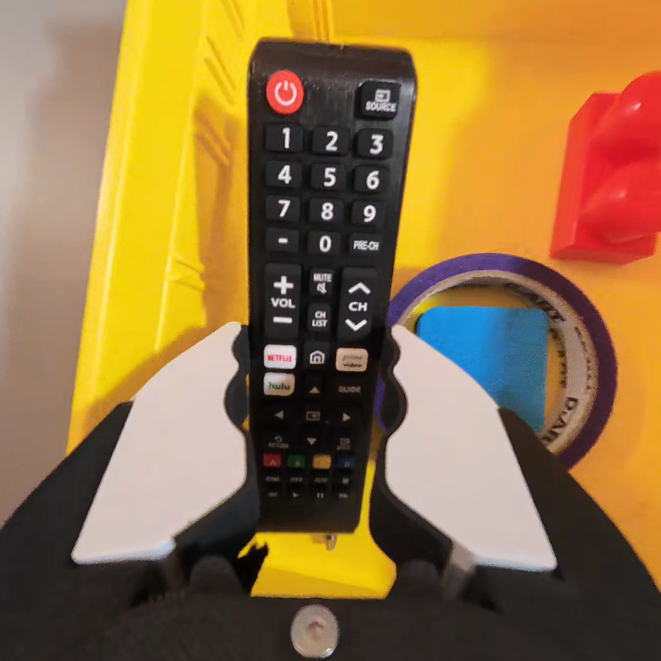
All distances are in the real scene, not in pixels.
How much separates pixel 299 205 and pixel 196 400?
0.192 ft

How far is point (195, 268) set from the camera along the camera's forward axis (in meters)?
0.138

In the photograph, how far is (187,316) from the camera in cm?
13.7

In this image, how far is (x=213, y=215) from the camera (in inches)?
5.77

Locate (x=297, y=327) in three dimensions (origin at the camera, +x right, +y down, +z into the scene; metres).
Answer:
(-0.011, -0.001, 0.126)

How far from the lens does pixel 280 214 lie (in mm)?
113

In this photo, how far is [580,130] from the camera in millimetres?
178

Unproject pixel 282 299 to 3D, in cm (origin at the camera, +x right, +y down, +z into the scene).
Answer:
(-1.5, -0.9, 12.2)

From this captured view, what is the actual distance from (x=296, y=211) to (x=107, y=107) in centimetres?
17.1

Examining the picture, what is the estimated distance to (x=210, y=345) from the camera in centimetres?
11.2

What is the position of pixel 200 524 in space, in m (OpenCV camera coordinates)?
(-0.022, 0.032, 0.064)

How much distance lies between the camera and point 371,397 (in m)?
0.138

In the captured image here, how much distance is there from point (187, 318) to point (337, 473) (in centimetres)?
7.7

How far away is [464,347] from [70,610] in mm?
150

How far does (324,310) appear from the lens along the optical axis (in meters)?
0.124

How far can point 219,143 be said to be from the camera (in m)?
0.145
